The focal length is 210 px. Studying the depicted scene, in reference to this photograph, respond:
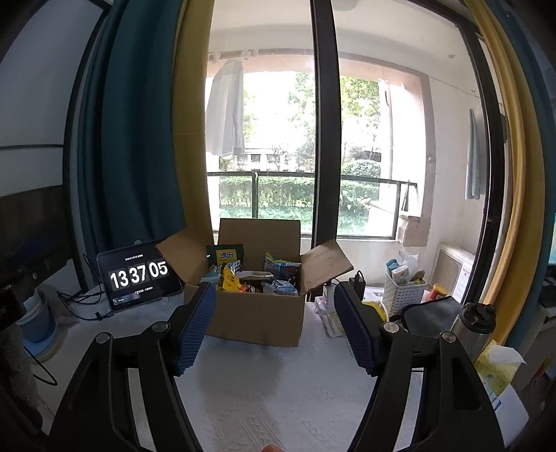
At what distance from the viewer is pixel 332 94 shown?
0.55 metres

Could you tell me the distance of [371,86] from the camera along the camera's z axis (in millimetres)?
1729

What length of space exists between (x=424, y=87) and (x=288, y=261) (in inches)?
94.69

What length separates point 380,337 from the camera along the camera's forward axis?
0.07 metres

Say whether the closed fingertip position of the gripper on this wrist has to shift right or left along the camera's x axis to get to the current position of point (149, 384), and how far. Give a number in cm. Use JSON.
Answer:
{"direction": "left", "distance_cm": 4.3}

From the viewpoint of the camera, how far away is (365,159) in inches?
78.63

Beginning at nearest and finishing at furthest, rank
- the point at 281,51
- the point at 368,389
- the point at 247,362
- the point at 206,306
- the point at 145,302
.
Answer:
the point at 206,306, the point at 368,389, the point at 247,362, the point at 145,302, the point at 281,51

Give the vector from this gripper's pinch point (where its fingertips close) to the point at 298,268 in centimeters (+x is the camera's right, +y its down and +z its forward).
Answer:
(6.4, 7.6, 46.4)

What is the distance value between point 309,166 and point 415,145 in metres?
1.19

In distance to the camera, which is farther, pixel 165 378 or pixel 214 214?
pixel 214 214

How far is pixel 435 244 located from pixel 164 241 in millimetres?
2466

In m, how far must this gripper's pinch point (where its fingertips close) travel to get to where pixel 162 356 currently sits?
0.08

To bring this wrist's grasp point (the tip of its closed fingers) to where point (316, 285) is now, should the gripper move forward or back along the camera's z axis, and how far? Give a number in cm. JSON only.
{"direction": "forward", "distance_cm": 31.0}

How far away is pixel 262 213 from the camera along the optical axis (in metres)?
2.14

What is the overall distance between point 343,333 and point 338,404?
19.8 centimetres

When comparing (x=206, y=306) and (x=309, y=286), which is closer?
(x=206, y=306)

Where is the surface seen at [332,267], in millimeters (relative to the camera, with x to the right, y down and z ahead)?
(132, 91, 478)

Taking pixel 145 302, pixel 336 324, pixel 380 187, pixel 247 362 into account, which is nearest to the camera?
pixel 247 362

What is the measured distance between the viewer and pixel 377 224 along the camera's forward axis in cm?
214.3

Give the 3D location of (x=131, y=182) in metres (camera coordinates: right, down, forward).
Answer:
(-0.436, -0.140, 0.538)

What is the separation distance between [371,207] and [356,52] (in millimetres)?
1668

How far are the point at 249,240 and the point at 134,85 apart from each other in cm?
63.9

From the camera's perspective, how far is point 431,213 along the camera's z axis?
1.82m

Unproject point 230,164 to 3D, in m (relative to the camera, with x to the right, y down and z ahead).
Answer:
(-0.440, -0.623, 2.035)

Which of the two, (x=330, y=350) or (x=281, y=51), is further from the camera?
(x=281, y=51)

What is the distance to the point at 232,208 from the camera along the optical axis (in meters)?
2.14

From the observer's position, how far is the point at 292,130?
6.176 feet
